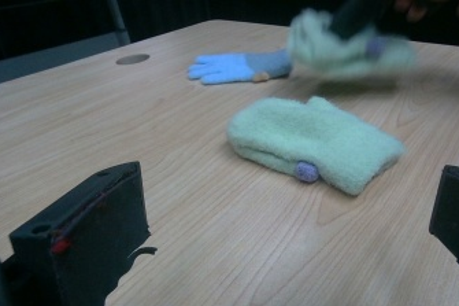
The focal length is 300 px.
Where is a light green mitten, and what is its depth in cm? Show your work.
Position in the image: (307, 140)
Opposite edges: (240, 111), (387, 168)
Span in the image = √((387 − 240)² + (168 − 111)²) = 158 px
Physical span ≈ 11.0 cm
Depth = focal length × physical span / span in the image = 300 × 11.0 / 158 = 20.9 cm
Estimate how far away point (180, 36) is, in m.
0.54
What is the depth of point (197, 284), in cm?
14.2
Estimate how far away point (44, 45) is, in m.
1.46
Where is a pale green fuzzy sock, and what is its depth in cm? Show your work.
Position in the image: (341, 58)
Opposite edges: (290, 33), (407, 69)
Span in the image = √((407 − 290)² + (69 − 33)²) = 122 px
Physical span ≈ 11.0 cm
Depth = focal length × physical span / span in the image = 300 × 11.0 / 122 = 27.0 cm
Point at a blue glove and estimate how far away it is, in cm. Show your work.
Position in the image: (237, 66)
Opposite edges: (188, 71), (290, 64)
Span in the image = √((290 − 188)² + (71 − 64)²) = 102 px
Physical span ≈ 12.7 cm
Depth = focal length × physical span / span in the image = 300 × 12.7 / 102 = 37.4 cm
